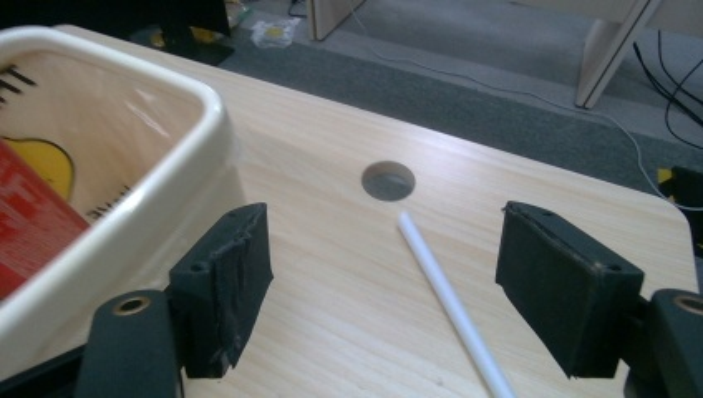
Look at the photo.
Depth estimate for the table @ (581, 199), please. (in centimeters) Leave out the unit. 32.1
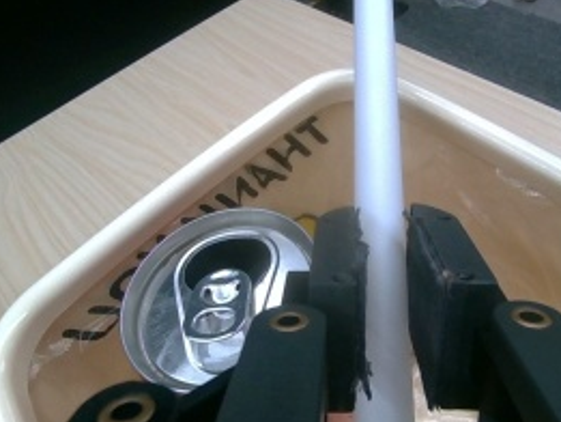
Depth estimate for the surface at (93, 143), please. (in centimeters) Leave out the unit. 42.9
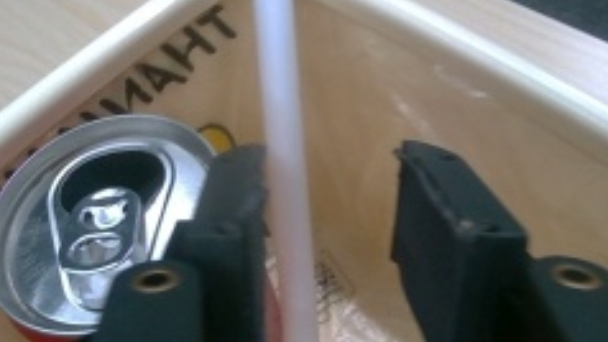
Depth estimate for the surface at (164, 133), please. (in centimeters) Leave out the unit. 13.0
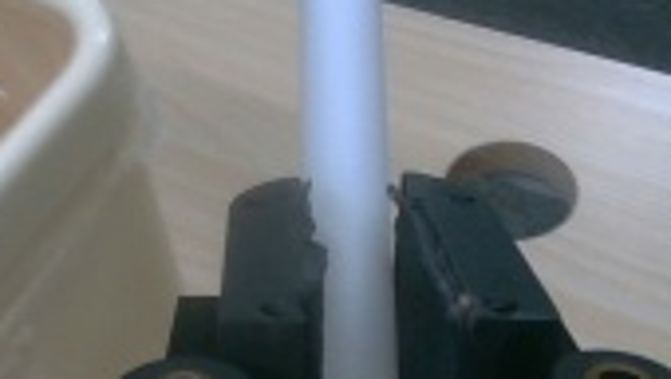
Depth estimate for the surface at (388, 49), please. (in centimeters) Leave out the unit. 39.4
